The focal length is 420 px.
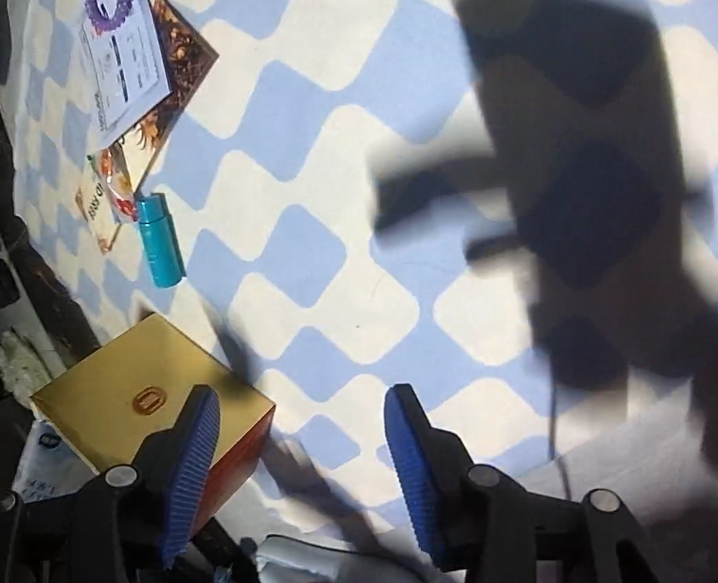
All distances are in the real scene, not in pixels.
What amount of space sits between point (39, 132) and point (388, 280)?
0.40 metres

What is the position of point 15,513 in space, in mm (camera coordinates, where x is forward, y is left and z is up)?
(51, 62, -42)

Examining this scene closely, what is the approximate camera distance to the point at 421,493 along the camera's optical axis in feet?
0.27

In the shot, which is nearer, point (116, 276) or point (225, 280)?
point (225, 280)

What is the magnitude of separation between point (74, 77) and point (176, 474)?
35.9cm

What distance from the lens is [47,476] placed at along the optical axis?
252mm

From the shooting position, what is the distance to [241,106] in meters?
0.22

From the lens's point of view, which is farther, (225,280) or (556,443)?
(225,280)

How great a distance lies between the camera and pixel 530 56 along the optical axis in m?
0.15

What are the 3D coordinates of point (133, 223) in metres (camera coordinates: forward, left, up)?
(0.318, 0.189, 0.058)

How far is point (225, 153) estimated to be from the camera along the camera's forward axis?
0.24 meters

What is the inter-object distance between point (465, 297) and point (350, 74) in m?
0.13

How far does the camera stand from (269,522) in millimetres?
481

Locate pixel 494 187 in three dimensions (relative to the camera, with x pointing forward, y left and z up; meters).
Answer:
(0.187, -0.064, 0.048)

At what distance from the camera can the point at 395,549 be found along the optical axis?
1.219 ft

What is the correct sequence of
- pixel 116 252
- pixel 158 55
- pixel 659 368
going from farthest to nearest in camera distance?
pixel 116 252, pixel 158 55, pixel 659 368

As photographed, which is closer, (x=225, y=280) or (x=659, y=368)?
(x=659, y=368)

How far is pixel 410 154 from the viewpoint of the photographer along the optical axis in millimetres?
197

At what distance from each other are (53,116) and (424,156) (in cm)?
36.1

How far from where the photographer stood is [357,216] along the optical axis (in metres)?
0.23

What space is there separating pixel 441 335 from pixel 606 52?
17.1cm

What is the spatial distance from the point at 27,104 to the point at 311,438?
456 millimetres

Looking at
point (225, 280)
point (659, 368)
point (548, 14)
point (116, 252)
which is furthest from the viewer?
point (116, 252)
